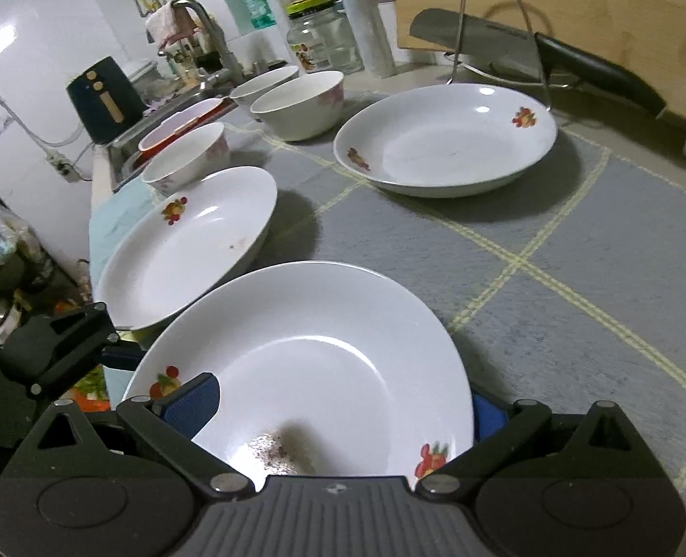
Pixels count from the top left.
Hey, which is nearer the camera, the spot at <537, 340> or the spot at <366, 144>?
spot at <537, 340>
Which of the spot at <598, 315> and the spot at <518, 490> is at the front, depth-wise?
spot at <518, 490>
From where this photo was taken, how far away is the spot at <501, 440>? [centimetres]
6.6
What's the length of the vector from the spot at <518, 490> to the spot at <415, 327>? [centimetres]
9.1
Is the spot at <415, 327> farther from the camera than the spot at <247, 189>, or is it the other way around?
spot at <247, 189>
